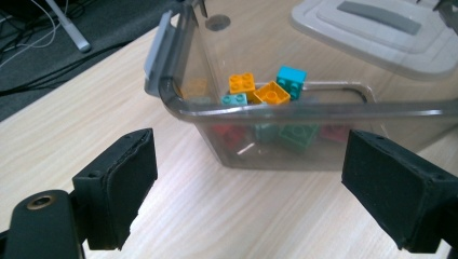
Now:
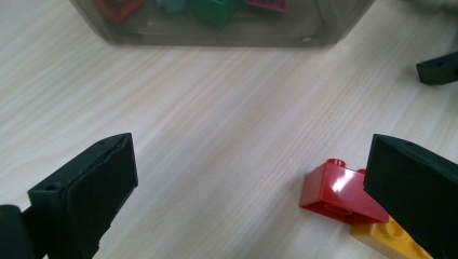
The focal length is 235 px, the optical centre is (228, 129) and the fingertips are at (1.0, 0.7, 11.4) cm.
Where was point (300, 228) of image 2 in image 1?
out of view
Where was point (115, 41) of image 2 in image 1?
[228, 164]
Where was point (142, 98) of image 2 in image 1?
[252, 210]
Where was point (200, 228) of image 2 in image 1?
out of view
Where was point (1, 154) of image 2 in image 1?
[169, 249]
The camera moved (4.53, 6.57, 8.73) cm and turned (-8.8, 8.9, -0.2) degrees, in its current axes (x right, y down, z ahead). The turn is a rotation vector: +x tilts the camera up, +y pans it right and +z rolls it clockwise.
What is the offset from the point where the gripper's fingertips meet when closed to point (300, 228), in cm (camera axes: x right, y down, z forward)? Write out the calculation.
Same point in image 1: out of view, so can't triangulate
Estimated depth ≈ 13.1 cm
Right of the camera = (x - centre x) * depth / focal length = (300 - 228) * 13.1 / 235 = 4.0 cm
Down from the camera = (y - centre y) * depth / focal length = (228 - 129) * 13.1 / 235 = 5.5 cm
Offset = (right, down, depth) - fingertips = (4.0, 5.5, 13.1) - (1.0, 0.7, 11.4) = (3.0, 4.8, 1.7) cm
Would the fingertips close on that exact spot? no
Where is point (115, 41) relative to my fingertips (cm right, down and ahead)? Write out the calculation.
Same point in image 1: (228, 164)
Lens distortion: small
Without the rotation = (228, 164) rotated by (8.8, -8.9, 0.2) degrees = (191, 128)
Parallax in y = 128 - 41 = 87 px
Pixels from centre = 128 - 129 = -1 px
Depth = (focal length * move down - pixels from centre * move ahead) / parallax = (235 * 6.57 - (-1) * 8.73) / 87 = (1543.95 - (-8.73)) / 87 = 1552.68 / 87 = 17.8 cm
Right of the camera = (x - centre x) * depth / focal length = (115 - 228) * 17.8 / 235 = -8.6 cm
Down from the camera = (y - centre y) * depth / focal length = (41 - 129) * 17.8 / 235 = -6.7 cm
Offset = (right, down, depth) - fingertips = (-8.6, -6.7, 17.8) - (1.0, 0.7, 11.4) = (-9.6, -7.4, 6.4) cm
Would the fingertips close on that exact spot? no
